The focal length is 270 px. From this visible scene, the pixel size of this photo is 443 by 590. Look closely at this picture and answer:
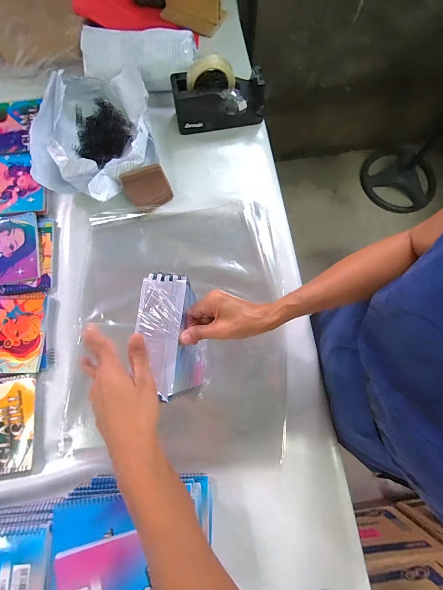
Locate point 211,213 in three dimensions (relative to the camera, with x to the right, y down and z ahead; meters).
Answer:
(-0.022, -0.179, 0.592)

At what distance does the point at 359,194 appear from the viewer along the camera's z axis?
161.1 cm

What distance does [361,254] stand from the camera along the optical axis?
1.158 ft

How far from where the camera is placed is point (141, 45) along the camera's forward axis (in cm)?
59.3

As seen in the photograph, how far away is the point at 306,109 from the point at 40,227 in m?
1.549

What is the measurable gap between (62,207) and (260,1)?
1.134m

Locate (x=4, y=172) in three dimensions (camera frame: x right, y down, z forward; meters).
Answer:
(-0.486, -0.274, 0.604)

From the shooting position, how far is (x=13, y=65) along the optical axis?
25.89 inches

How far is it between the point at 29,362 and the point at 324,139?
1928mm

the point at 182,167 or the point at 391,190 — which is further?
the point at 391,190

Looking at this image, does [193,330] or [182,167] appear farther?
[182,167]

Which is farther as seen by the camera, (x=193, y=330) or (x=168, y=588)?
(x=193, y=330)

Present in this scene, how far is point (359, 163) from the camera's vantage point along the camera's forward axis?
1655 millimetres

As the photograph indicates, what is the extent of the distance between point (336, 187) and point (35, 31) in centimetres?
149.4

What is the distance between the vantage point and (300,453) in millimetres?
472

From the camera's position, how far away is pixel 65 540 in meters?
0.373

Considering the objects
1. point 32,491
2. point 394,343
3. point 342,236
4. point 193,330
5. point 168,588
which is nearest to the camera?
point 168,588

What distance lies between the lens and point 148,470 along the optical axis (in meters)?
0.223

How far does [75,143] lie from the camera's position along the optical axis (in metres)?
0.621

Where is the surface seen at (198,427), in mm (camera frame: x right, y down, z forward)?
(-41, 242, 491)

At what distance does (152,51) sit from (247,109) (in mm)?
241

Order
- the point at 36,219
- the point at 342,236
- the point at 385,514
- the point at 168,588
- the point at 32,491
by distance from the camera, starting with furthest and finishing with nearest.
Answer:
the point at 342,236 → the point at 385,514 → the point at 36,219 → the point at 32,491 → the point at 168,588

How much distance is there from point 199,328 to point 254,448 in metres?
0.284
